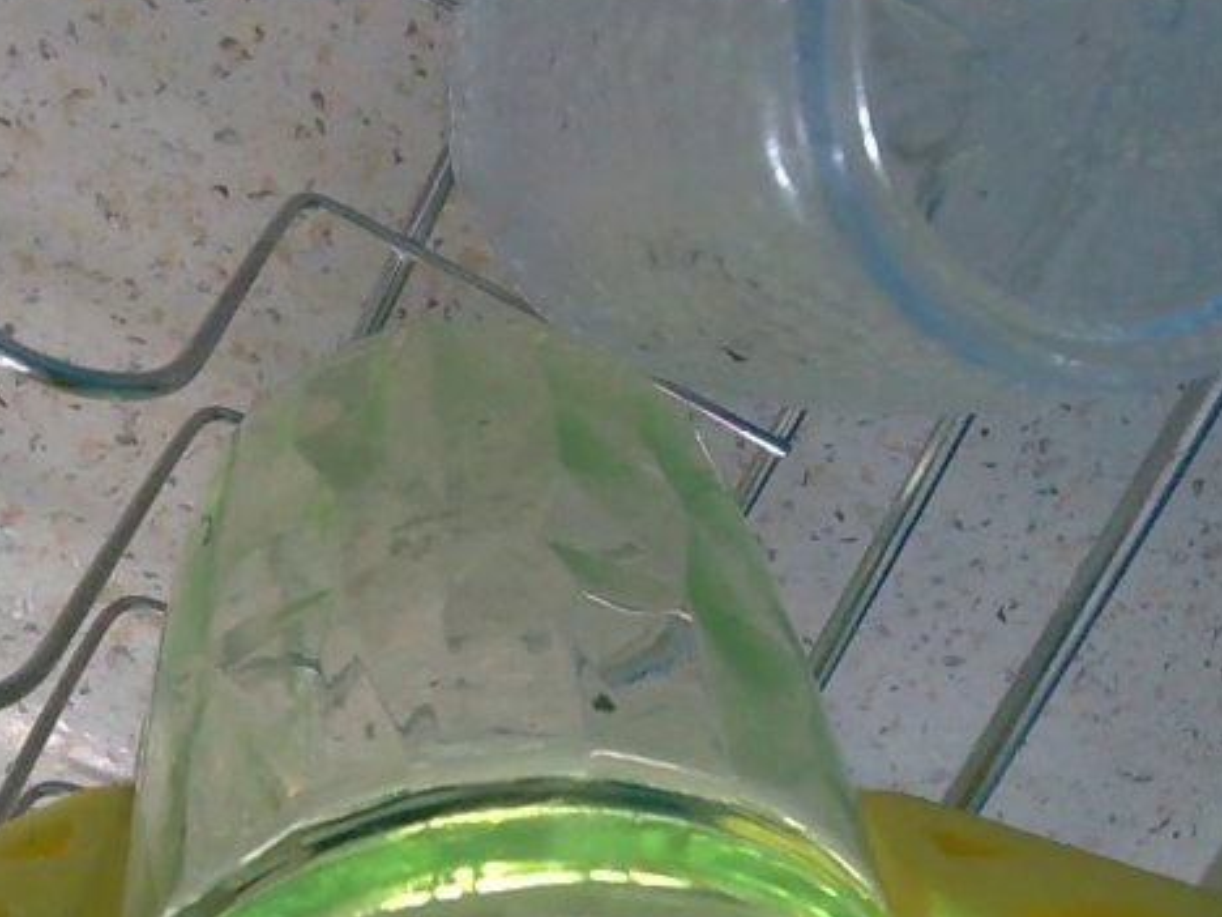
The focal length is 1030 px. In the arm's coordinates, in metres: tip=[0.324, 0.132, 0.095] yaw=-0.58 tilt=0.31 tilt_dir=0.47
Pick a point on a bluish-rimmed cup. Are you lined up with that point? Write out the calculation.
Bluish-rimmed cup: pixel (748, 124)
Going straight down, the gripper lands at: (504, 852)
Error right in the picture ≈ 0.014 m
Error up in the picture ≈ 0.061 m
Picture right, in the arm's axes = (cos(yaw), sin(yaw)) = (cos(-0.58), sin(-0.58)) = (0.836, -0.548)
Picture up, in the arm's axes = (-sin(yaw), cos(yaw)) = (0.548, 0.836)
Move = error right × picture right + error up × picture up = 0.014 × (0.836, -0.548) + 0.061 × (0.548, 0.836) = (0.045, 0.043) m
New position = tip + move = (0.324, 0.132) + (0.045, 0.043) = (0.369, 0.175) m
Length of the move = √(0.045² + 0.043²) = 0.062 m
Lined up (within 0.02 m)? 0.062 ≥ 0.02, so no
